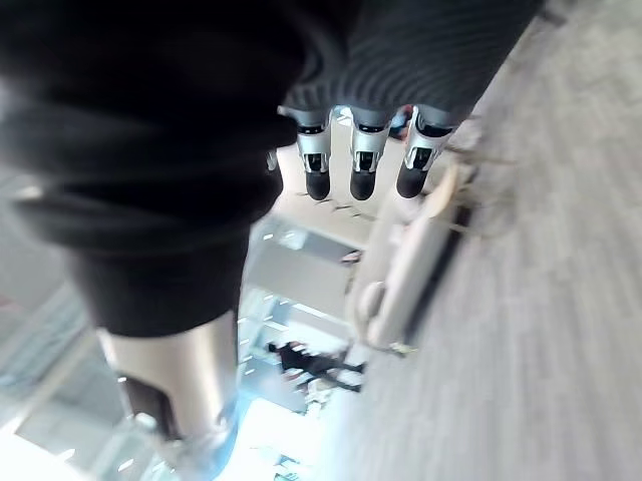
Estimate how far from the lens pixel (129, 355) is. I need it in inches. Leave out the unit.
4.0
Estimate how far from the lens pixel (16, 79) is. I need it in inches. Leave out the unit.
1.7
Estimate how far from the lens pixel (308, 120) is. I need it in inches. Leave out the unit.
5.3
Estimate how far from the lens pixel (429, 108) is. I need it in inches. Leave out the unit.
3.5
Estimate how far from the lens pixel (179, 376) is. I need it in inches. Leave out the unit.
4.3
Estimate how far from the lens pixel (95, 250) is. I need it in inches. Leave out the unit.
2.5
